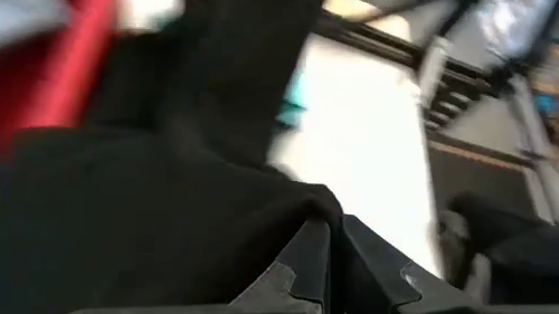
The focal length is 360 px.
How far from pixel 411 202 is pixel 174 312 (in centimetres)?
72.1

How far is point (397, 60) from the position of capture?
0.927 meters

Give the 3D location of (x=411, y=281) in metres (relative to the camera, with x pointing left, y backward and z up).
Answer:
(-0.024, -0.064, -0.023)

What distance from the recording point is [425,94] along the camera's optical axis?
876 millimetres

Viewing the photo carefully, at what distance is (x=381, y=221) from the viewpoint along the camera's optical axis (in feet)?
2.147

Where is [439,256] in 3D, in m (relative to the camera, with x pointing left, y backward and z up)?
(-0.294, -0.639, -0.182)

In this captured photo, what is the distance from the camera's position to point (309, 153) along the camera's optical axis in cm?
67.9

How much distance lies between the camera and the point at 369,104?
0.806 meters

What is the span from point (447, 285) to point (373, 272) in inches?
0.53

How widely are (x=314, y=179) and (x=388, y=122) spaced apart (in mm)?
256

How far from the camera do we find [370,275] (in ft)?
0.225

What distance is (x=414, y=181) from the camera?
28.77 inches

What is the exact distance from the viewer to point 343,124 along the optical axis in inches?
29.48

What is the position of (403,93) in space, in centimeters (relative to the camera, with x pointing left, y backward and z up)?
(-30.1, -86.9, 15.4)

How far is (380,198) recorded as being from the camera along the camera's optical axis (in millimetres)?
681

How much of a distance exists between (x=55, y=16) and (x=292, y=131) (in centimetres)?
39.9

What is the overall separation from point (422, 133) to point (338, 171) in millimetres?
266

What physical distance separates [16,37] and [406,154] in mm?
681
